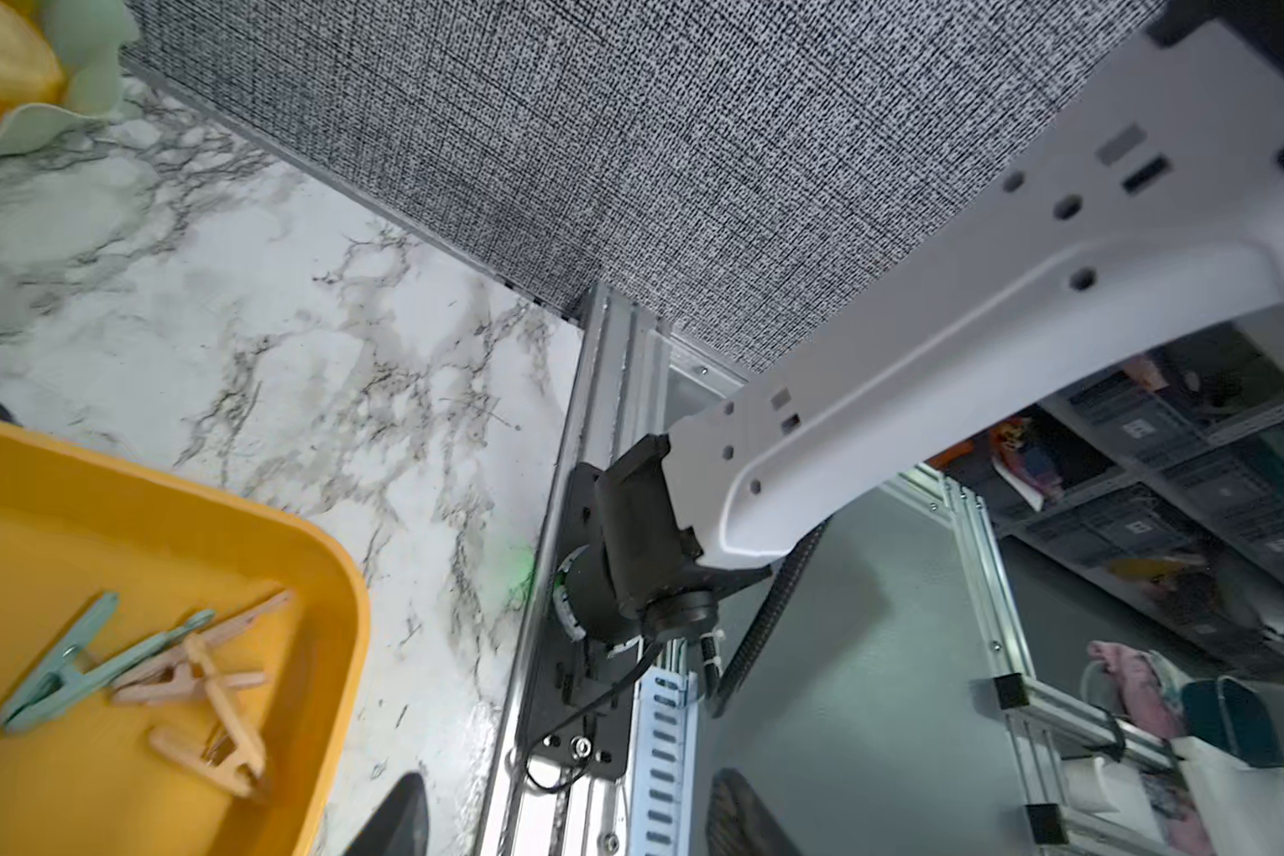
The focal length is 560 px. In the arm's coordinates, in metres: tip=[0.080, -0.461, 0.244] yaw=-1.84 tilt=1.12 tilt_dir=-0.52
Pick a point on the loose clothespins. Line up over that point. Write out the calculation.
Loose clothespins: pixel (159, 665)
Where the gripper would land: (341, 854)
Gap right in the picture ≈ -0.094 m
Gap up in the picture ≈ 0.064 m
Picture right, in the arm's axes = (cos(yaw), sin(yaw)) = (cos(-1.84), sin(-1.84)) = (-0.266, -0.964)
Picture up, in the arm's axes = (-sin(yaw), cos(yaw)) = (0.964, -0.266)
Move = gap right × picture right + gap up × picture up = -0.094 × (-0.266, -0.964) + 0.064 × (0.964, -0.266) = (0.087, 0.074) m
New position = tip + move = (0.080, -0.461) + (0.087, 0.074) = (0.167, -0.387) m
Length of the move = √(0.087² + 0.074²) = 0.114 m
Already lined up (within 0.02 m)? 0.114 ≥ 0.02, so no
